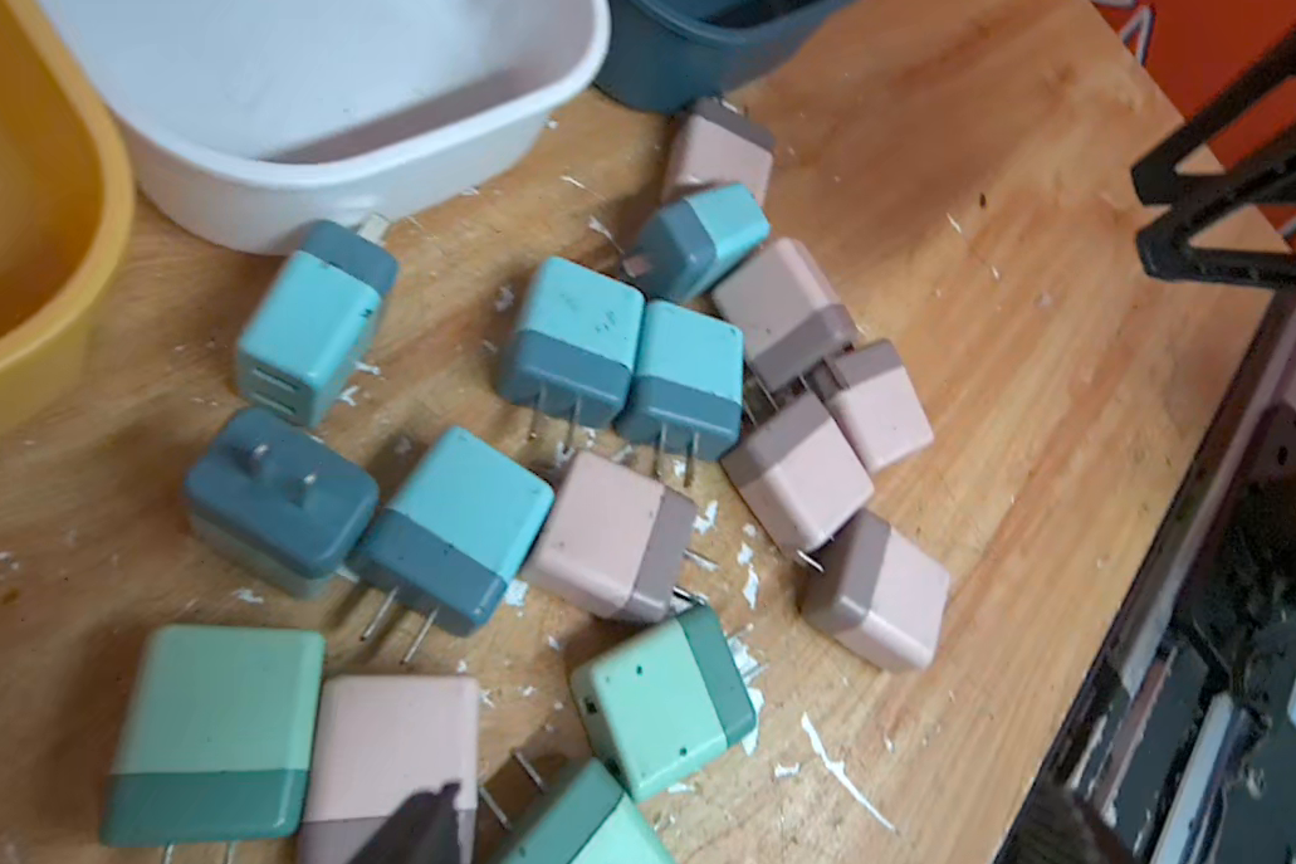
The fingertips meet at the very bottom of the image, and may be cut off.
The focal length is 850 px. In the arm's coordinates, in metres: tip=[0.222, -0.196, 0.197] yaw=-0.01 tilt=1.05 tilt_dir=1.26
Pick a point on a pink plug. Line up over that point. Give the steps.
Pink plug: at (390, 742)
Where the gripper would land: (440, 847)
Error right in the image ~ -0.021 m
Error up in the image ~ 0.022 m
Image right, in the arm's axes = (cos(yaw), sin(yaw)) = (cos(-0.01), sin(-0.01)) = (1.000, -0.010)
Image up, in the arm's axes = (-sin(yaw), cos(yaw)) = (0.010, 1.000)
Move = error right * image right + error up * image up = -0.021 * (1.000, -0.010) + 0.022 * (0.010, 1.000) = (-0.021, 0.022) m
Goal = tip + move = (0.222, -0.196) + (-0.021, 0.022) = (0.201, -0.174) m
Distance to move = sqrt((-0.021)**2 + 0.022**2) = 0.030 m
Lined up already (within 0.02 m)? 0.030 >= 0.02, so no
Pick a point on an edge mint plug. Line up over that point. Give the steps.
Edge mint plug: at (214, 732)
Where the gripper would land: (440, 847)
Error right in the image ~ -0.061 m
Error up in the image ~ 0.022 m
Image right, in the arm's axes = (cos(yaw), sin(yaw)) = (cos(-0.01), sin(-0.01)) = (1.000, -0.010)
Image up, in the arm's axes = (-sin(yaw), cos(yaw)) = (0.010, 1.000)
Move = error right * image right + error up * image up = -0.061 * (1.000, -0.010) + 0.022 * (0.010, 1.000) = (-0.061, 0.023) m
Goal = tip + move = (0.222, -0.196) + (-0.061, 0.023) = (0.161, -0.173) m
Distance to move = sqrt((-0.061)**2 + 0.023**2) = 0.065 m
Lined up already (within 0.02 m)? 0.065 >= 0.02, so no
